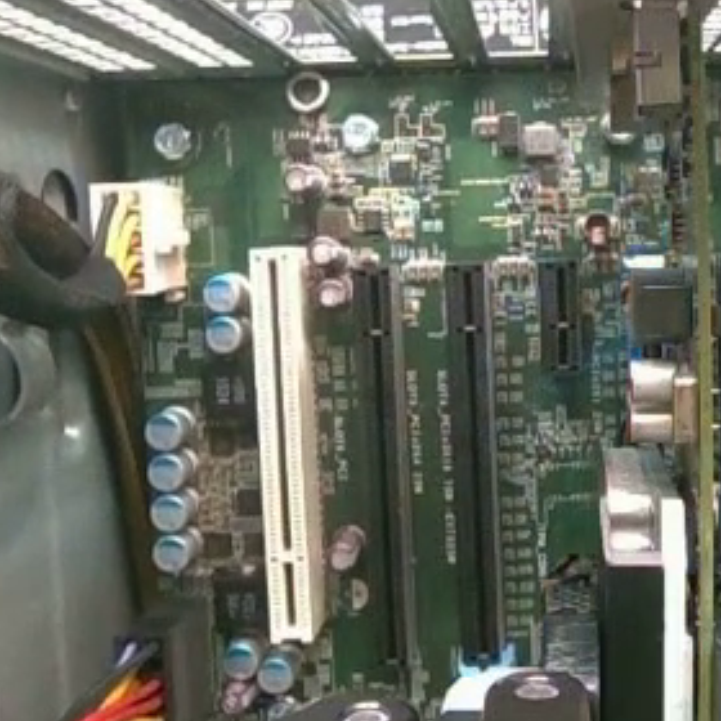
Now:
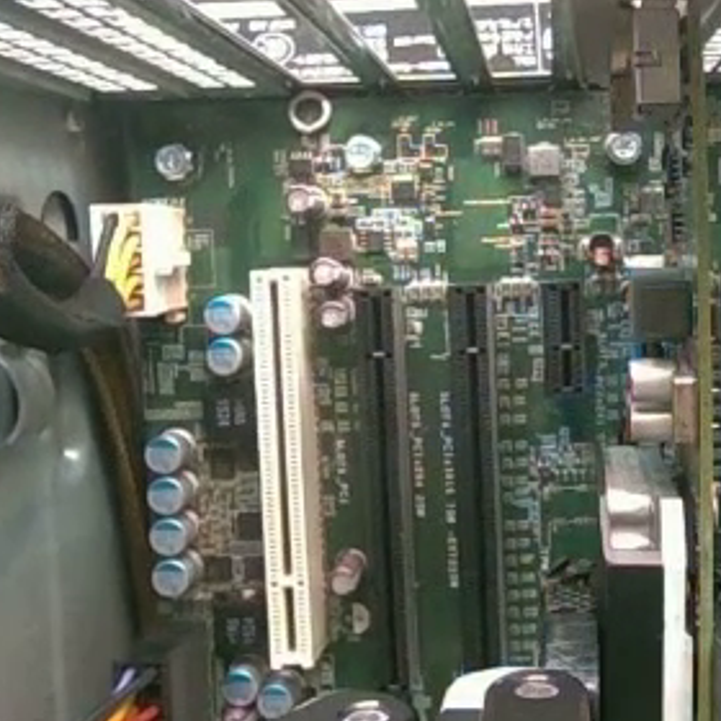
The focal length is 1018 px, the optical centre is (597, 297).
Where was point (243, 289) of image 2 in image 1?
[242, 268]
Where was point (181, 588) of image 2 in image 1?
[182, 563]
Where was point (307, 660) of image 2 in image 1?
[307, 635]
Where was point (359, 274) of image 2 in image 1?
[357, 253]
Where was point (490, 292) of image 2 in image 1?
[487, 271]
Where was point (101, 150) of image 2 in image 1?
[100, 129]
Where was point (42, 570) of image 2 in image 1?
[44, 545]
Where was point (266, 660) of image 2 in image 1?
[266, 635]
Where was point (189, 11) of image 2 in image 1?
out of view
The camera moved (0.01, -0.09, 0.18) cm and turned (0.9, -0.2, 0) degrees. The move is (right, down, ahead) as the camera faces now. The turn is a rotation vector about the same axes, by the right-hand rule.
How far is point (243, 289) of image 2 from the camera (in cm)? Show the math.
Same point in image 1: (242, 268)
Lens distortion: small
Corrected for the turn = (242, 268) rotated by (-0.9, 0.2, 0) degrees = (246, 284)
Shift in y = 284 - 289 = -5 px, too small to triangulate
Depth ≈ 22.6 cm
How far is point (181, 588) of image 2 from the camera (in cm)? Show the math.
Same point in image 1: (182, 563)
Lens distortion: small
Corrected for the turn = (182, 563) rotated by (-0.9, 0.2, 0) degrees = (184, 580)
Shift in y = 580 - 588 = -8 px, too small to triangulate
Depth ≈ 22.1 cm
